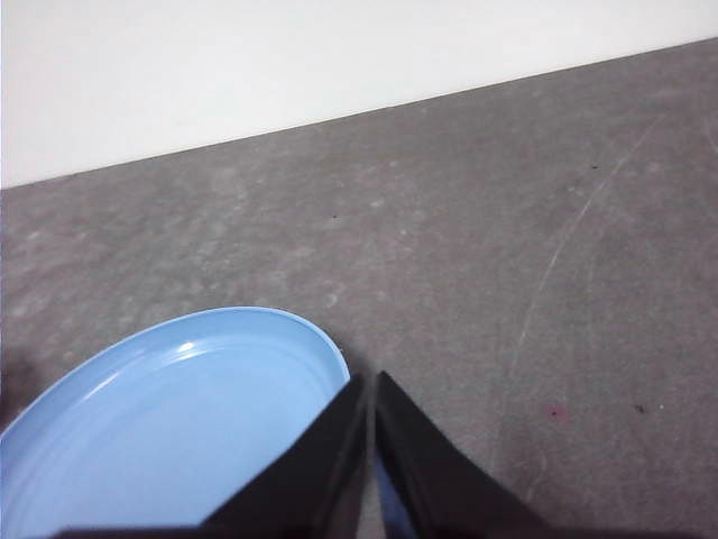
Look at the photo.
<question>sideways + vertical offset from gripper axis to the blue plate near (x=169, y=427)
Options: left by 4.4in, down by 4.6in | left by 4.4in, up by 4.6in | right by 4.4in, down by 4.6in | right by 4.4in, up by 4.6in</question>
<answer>left by 4.4in, down by 4.6in</answer>
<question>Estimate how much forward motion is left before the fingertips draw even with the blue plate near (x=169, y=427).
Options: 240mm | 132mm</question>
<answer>132mm</answer>
